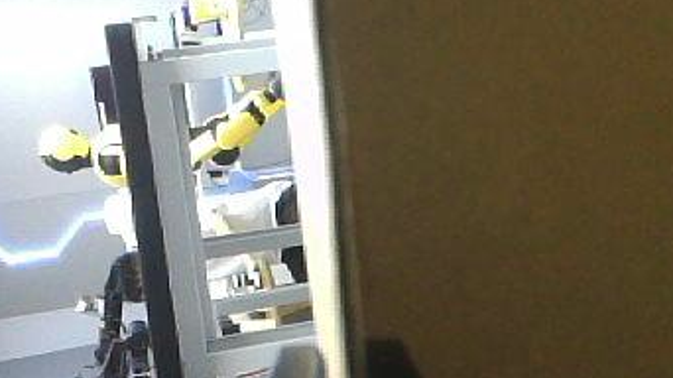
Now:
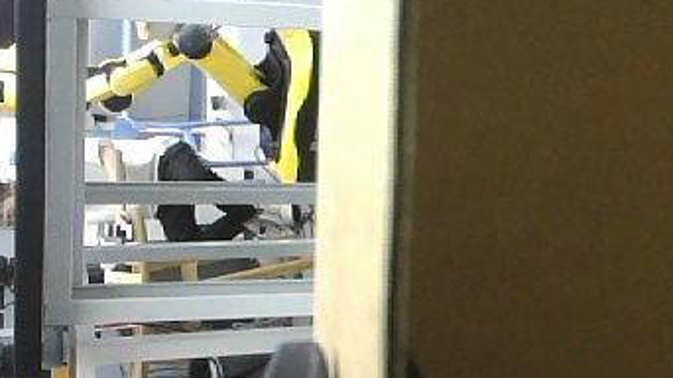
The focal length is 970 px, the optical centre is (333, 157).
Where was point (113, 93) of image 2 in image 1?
[220, 148]
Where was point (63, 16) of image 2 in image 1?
[158, 85]
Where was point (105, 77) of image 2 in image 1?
[211, 134]
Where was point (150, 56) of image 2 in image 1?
[249, 107]
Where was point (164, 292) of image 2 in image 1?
[294, 334]
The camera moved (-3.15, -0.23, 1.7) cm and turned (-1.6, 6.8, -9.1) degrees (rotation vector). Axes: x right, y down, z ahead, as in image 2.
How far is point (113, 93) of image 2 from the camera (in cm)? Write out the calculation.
In image 1: (220, 148)
Lens distortion: small
Without the rotation = (220, 148) rotated by (1.6, -6.8, 9.1) degrees = (107, 93)
Shift in x = 107 - 113 = -6 px, too small to triangulate
Depth ≈ 352.4 cm
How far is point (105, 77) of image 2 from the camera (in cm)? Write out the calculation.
In image 1: (211, 134)
Lens distortion: small
Without the rotation = (211, 134) rotated by (1.6, -6.8, 9.1) degrees = (99, 77)
Shift in x = 99 - 105 = -6 px, too small to triangulate
Depth ≈ 354.1 cm
